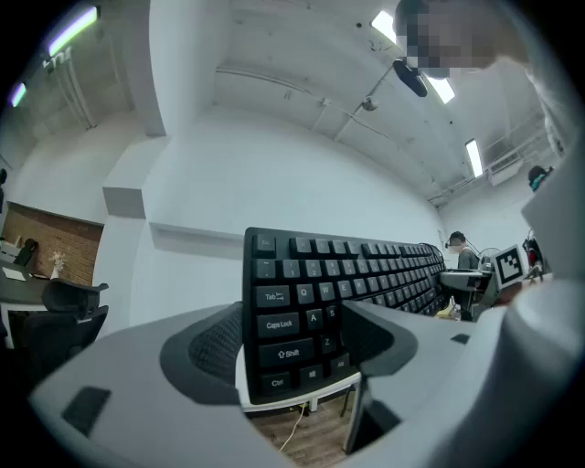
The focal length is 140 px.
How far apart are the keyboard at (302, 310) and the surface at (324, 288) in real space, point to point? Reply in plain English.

The distance of the keyboard at (302, 310) from the surface at (324, 288) is about 2.5 centimetres.

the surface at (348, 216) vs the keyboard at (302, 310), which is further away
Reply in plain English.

Between the surface at (348, 216) and the keyboard at (302, 310), the greater distance from the camera belongs to the surface at (348, 216).

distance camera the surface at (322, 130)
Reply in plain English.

The surface at (322, 130) has a depth from the camera of 149.3 centimetres.

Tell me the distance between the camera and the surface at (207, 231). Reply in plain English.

The range from the camera to the surface at (207, 231) is 78.9 centimetres.

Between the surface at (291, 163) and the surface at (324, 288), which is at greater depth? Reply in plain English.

Between the surface at (291, 163) and the surface at (324, 288), the object deeper in the scene is the surface at (291, 163).

